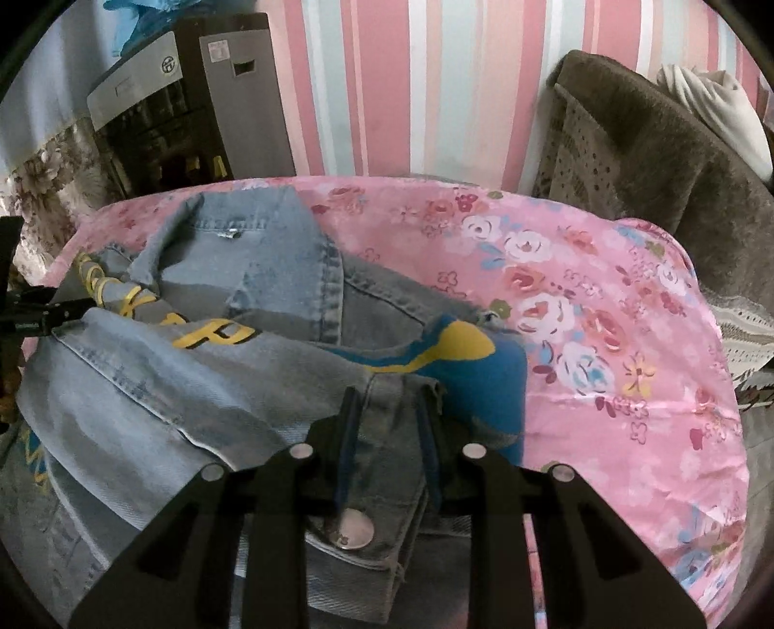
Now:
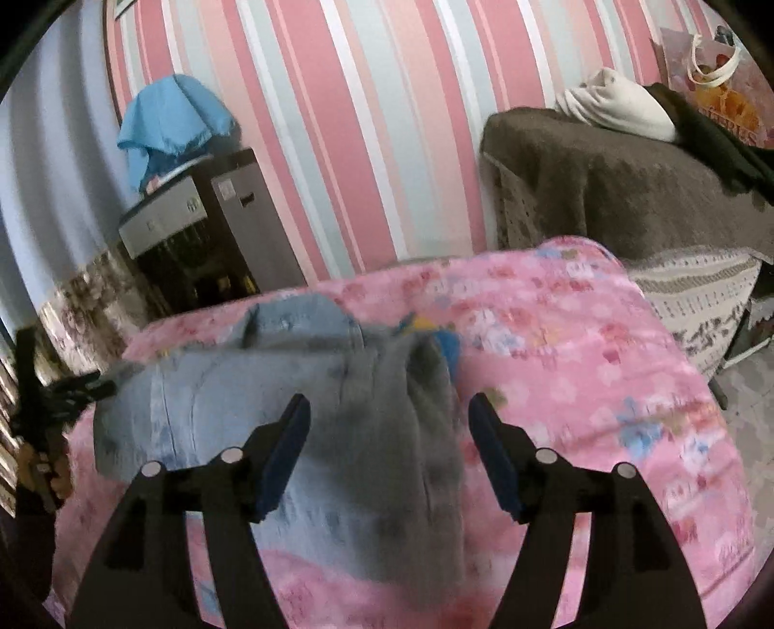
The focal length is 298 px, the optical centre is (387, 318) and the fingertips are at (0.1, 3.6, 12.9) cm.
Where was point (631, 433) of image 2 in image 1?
[686, 562]
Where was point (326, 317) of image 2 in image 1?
[289, 230]
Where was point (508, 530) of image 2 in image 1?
out of view
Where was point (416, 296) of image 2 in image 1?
[446, 232]
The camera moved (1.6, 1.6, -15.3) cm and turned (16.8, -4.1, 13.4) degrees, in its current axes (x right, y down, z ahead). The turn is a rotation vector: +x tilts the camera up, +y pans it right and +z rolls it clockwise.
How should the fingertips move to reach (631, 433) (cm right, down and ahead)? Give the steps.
Match in image 1: (686, 562)
Lens distortion: too large to triangulate
Depth by eye ~ 15.5 cm
Right of the camera ~ 18.4 cm
Down from the camera ~ 8.7 cm
Offset = (right, down, depth) - fingertips = (18.4, 8.7, 15.5) - (0.1, 3.6, 12.9) = (18.3, 5.1, 2.6) cm
If I closed now, would that point be between the fingertips? no
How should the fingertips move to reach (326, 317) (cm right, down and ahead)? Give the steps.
Match in image 1: (289, 230)
Lens distortion: too large to triangulate
Depth by eye ~ 37.7 cm
Right of the camera = (x - centre x) * depth / focal length = (326 - 387) * 37.7 / 298 = -7.7 cm
Down from the camera = (y - centre y) * depth / focal length = (317 - 318) * 37.7 / 298 = -0.1 cm
Offset = (right, down, depth) - fingertips = (-7.7, -0.1, 37.7) - (0.1, 3.6, 12.9) = (-7.8, -3.7, 24.8) cm
If I closed now, would that point be between the fingertips? no
